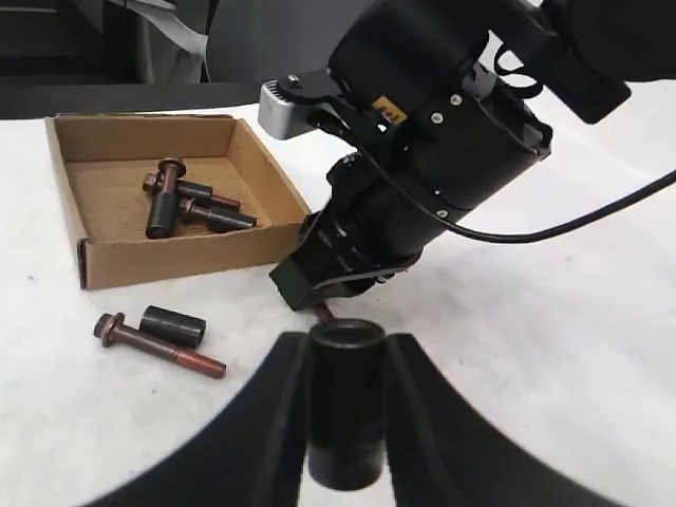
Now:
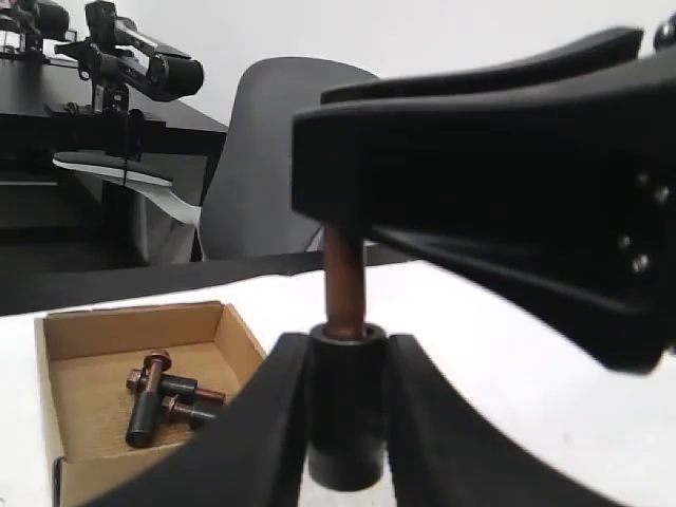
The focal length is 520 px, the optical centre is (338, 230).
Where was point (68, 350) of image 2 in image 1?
[82, 153]
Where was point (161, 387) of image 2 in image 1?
[177, 190]
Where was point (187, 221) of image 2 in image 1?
[194, 50]
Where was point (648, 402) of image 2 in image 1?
[651, 236]
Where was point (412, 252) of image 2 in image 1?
moved
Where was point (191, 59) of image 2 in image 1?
out of view
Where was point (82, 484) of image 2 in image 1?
[108, 265]
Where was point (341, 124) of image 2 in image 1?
moved
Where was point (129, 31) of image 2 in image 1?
out of view
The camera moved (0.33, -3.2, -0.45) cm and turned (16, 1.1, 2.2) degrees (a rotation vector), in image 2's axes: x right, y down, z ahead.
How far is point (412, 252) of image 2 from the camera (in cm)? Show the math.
In image 1: it moved, so can't triangulate
Depth ≈ 10.5 cm
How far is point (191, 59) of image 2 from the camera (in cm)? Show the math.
In image 1: out of view, so can't triangulate
Depth ≈ 109.4 cm
